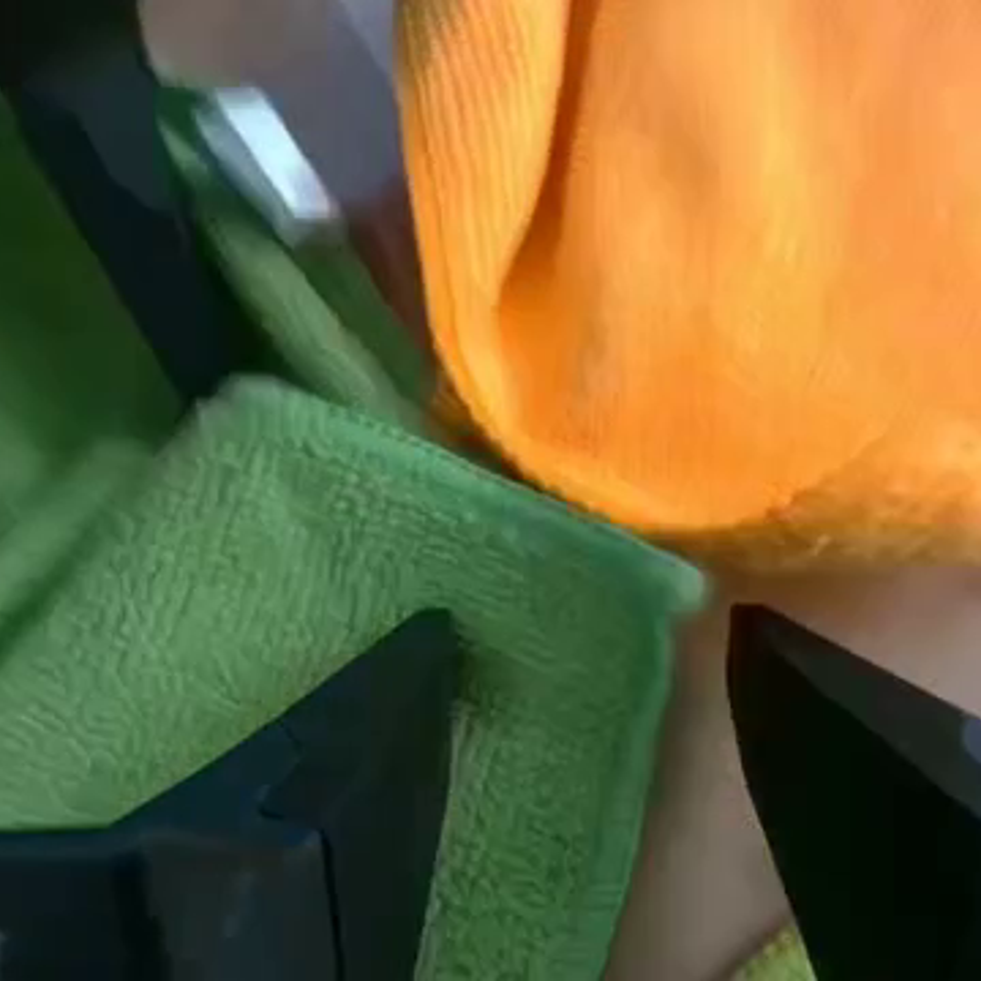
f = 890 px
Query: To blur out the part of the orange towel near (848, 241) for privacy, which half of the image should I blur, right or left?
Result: right
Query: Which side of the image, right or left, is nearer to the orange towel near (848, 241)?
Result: right
